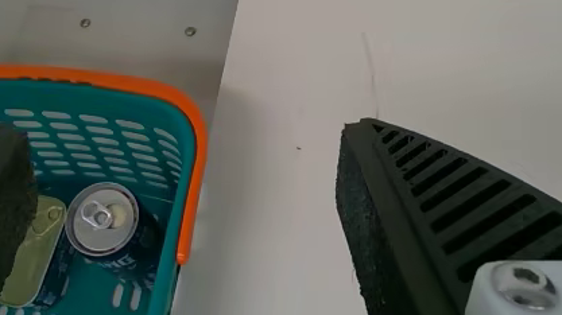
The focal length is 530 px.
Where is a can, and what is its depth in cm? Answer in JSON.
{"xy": [111, 230], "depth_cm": 37.5}
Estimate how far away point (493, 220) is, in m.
0.08
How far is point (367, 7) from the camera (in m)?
0.46
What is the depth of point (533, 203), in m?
0.09
